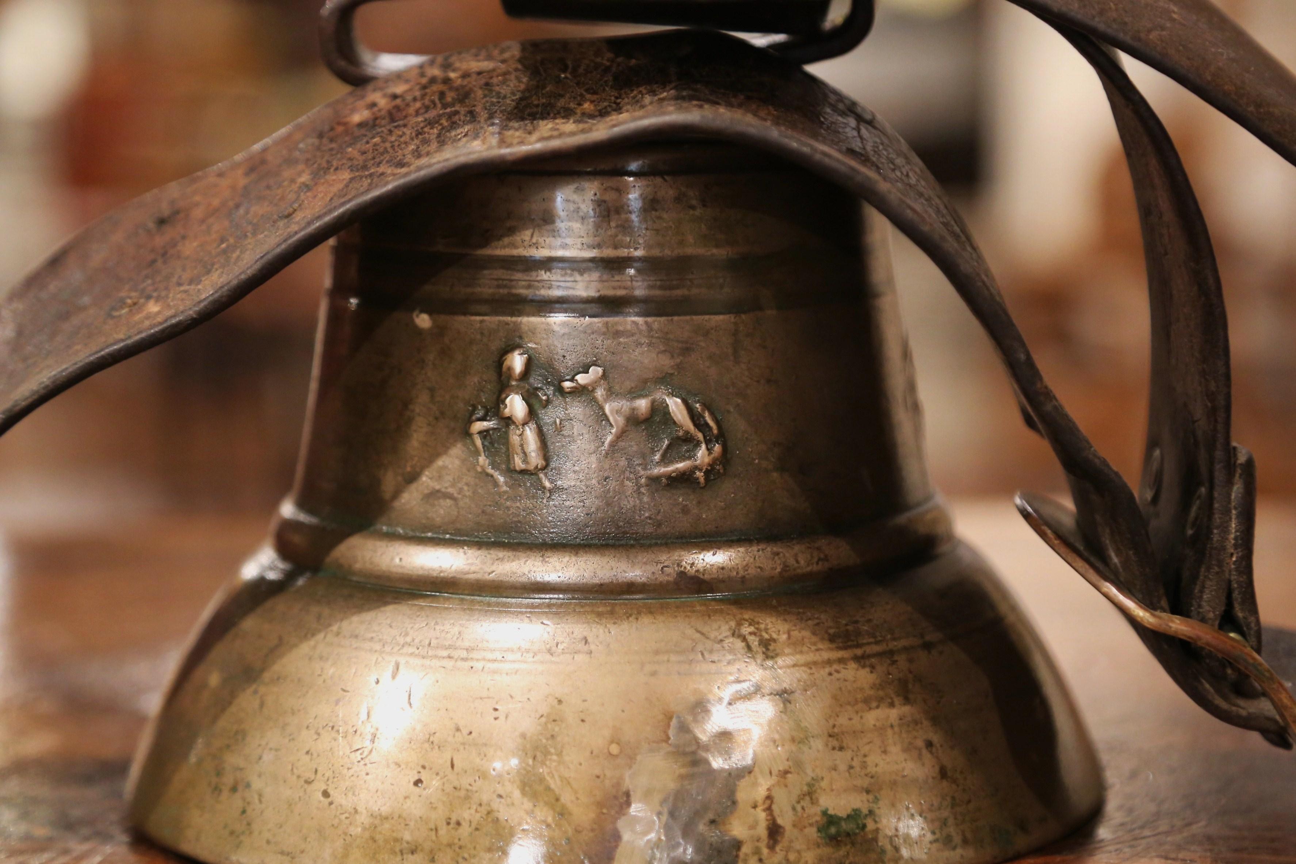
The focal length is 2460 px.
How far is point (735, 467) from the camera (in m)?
0.454
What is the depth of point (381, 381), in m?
0.466
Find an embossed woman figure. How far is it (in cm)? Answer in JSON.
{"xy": [515, 423], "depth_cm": 45.0}
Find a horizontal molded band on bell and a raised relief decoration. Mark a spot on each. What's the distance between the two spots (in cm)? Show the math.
Horizontal molded band on bell: at (606, 560), depth ≈ 44.8 cm
Raised relief decoration: at (616, 413), depth ≈ 44.9 cm
Gap across the image ≈ 2.7 cm
Depth gap = 44.9 - 44.8 = 0.1 cm
Distance = √(gap across the image² + depth gap²) = √(2.7² + 0.1²) = 2.7 cm
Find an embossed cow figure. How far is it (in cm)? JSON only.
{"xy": [644, 412], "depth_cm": 44.9}
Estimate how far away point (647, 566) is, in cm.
44.8
